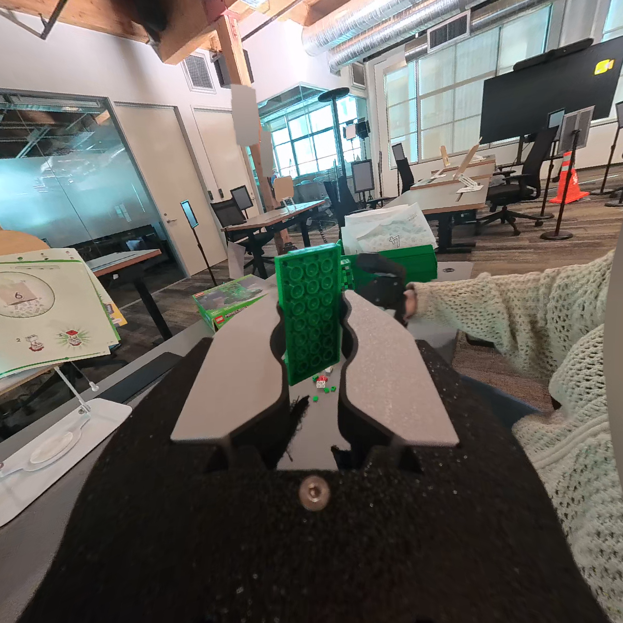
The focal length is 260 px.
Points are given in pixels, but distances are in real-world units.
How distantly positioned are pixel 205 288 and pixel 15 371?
11.254 feet

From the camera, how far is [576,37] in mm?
4323

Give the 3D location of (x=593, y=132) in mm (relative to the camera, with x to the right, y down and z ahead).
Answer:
(5007, -3178, 4634)

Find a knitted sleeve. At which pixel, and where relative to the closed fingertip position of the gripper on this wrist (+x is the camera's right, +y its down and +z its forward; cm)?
(505, 317), offset (30.6, 1.8, 26.9)

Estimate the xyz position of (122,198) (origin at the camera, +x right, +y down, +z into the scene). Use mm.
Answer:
(-2538, -1511, 3503)

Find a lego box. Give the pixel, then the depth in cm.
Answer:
(232, 303), 75.0 cm

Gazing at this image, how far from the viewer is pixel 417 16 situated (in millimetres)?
3897

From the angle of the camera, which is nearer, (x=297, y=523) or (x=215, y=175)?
(x=297, y=523)

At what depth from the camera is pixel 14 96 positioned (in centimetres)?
267.3

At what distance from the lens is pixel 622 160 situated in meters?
4.250

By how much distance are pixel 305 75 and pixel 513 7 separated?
3462 millimetres

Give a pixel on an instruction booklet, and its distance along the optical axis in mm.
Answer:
(43, 310), 433 mm

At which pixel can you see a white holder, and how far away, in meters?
(50, 448), 0.477 meters

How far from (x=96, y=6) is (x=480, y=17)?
5.693 metres

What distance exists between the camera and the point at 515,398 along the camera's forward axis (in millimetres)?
506

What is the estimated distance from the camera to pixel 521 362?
41.6cm

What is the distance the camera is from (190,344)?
2.452 feet

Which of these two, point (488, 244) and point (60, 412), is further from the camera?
point (488, 244)

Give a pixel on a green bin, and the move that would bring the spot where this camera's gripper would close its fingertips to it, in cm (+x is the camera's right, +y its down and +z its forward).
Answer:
(422, 265), offset (30.3, -11.7, 57.2)

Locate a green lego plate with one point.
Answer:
(310, 313)

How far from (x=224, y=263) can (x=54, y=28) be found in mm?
3112

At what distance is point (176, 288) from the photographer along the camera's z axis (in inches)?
153.48

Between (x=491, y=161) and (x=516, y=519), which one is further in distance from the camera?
(x=491, y=161)
